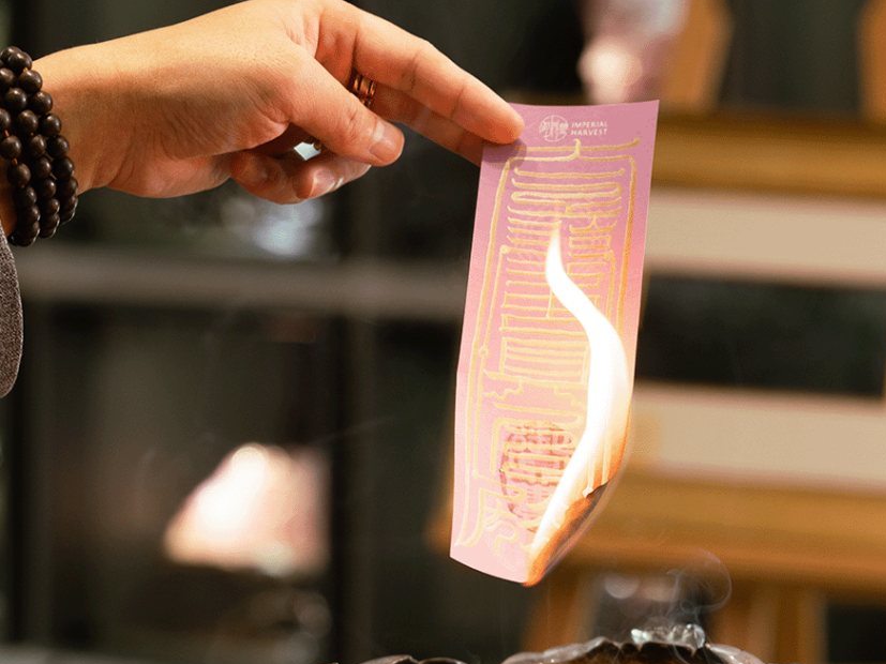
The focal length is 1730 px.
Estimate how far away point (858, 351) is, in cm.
123.3
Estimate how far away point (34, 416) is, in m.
1.765
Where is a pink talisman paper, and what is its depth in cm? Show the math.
Location: (549, 332)
Opposite edges: (509, 578), (585, 108)
Span in pixels = √((585 - 509)² + (578 - 108)²) = 476 px
Actual span ≈ 18.1 cm
Distance from the camera = focal length × actual span / span in pixels = 1730 × 18.1 / 476 = 65.8 cm
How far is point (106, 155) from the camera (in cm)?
72.5
